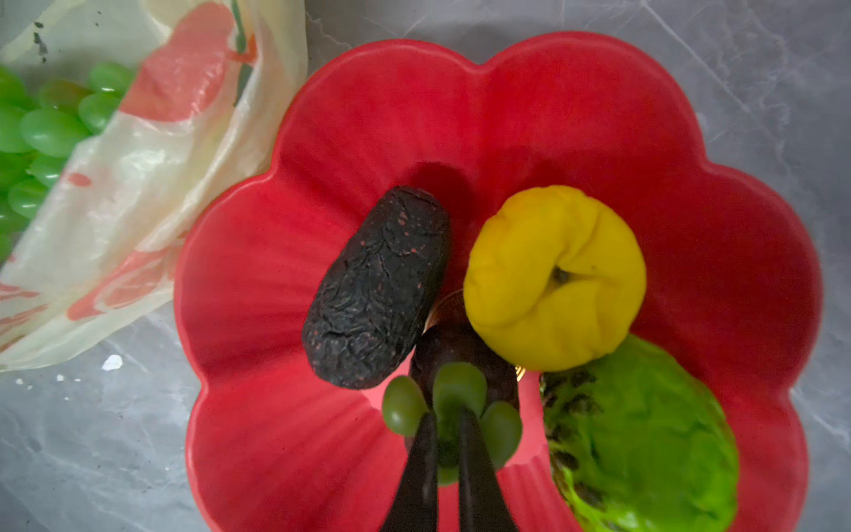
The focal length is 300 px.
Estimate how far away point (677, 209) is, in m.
0.12
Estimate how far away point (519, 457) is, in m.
0.17
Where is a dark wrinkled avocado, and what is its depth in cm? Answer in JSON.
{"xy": [377, 290], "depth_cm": 11.4}
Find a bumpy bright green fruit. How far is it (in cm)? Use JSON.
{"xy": [645, 433], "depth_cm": 9.7}
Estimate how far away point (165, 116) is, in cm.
8.3
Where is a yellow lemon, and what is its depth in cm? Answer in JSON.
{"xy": [552, 276], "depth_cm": 9.8}
